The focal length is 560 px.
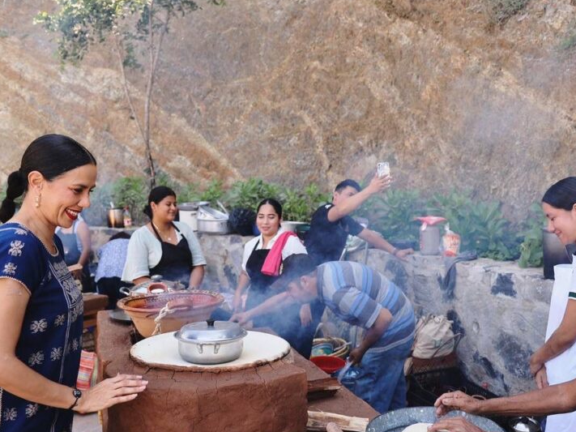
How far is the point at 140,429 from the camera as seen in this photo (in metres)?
2.12

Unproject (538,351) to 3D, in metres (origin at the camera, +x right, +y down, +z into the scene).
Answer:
(1.36, 0.73, 2.98)

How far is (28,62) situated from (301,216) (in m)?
12.1

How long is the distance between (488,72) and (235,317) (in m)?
8.58

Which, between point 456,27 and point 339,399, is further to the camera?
point 456,27

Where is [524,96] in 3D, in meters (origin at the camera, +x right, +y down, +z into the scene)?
(4.20, -2.11, 9.88)

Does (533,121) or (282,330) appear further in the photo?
(533,121)

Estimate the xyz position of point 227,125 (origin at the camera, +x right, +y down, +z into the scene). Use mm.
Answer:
(-1489, -2231, 14007)

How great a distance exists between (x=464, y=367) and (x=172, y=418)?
11.4ft

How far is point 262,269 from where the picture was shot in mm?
4633

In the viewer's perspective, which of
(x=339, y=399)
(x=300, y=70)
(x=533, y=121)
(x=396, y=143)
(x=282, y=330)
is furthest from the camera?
(x=300, y=70)

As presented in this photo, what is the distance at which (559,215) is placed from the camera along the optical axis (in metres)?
2.85

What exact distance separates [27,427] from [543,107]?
9.56 metres

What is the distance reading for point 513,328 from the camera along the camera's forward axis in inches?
170

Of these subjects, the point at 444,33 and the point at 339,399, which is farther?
the point at 444,33

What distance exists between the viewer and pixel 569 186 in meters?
2.82

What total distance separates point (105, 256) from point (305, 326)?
8.68 feet

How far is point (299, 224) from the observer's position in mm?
6493

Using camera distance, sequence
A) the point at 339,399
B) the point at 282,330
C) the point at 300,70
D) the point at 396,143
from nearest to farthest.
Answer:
1. the point at 339,399
2. the point at 282,330
3. the point at 396,143
4. the point at 300,70

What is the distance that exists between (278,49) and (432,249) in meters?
10.1

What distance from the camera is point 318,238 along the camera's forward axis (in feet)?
16.4

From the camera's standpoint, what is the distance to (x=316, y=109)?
1301 cm

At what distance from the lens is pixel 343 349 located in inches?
190
